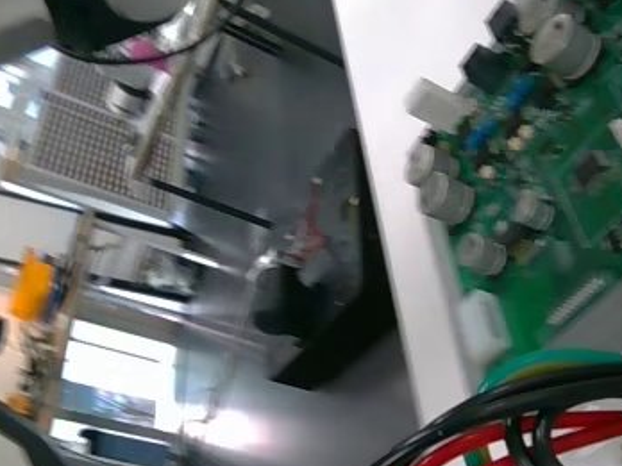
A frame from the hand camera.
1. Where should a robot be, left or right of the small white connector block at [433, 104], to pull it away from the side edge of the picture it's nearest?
left
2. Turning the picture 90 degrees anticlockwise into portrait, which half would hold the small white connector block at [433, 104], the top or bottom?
top
